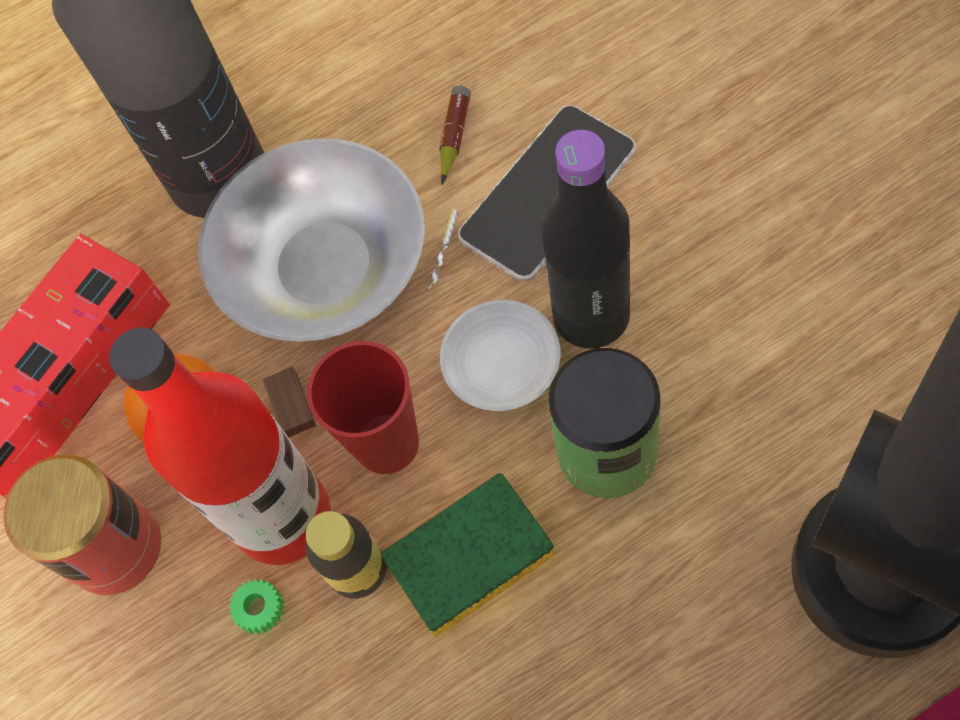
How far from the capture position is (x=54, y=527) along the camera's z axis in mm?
840

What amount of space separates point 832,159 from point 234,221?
48.3 cm

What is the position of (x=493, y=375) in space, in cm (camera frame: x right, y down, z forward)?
(1.0, 1.2, 96.4)

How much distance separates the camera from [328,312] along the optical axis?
3.283ft

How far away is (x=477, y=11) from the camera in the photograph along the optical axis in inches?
43.66

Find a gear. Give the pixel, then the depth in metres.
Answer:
(245,601), 0.907 metres

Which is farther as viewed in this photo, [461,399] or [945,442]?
[461,399]

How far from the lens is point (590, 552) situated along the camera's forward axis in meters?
0.91

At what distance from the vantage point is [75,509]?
843 mm

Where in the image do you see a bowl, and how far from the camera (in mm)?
(311,240), 1030 mm

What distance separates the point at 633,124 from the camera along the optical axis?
1.04m

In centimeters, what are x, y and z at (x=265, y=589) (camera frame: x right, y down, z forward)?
(-15.4, 16.5, 90.6)

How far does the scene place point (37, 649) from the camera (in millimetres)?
922

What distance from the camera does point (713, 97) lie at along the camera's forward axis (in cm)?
104.7

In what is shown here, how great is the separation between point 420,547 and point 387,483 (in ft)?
0.23

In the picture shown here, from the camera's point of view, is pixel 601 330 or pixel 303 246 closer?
pixel 601 330

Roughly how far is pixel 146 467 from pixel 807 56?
0.63 meters

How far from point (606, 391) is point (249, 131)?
38.4cm
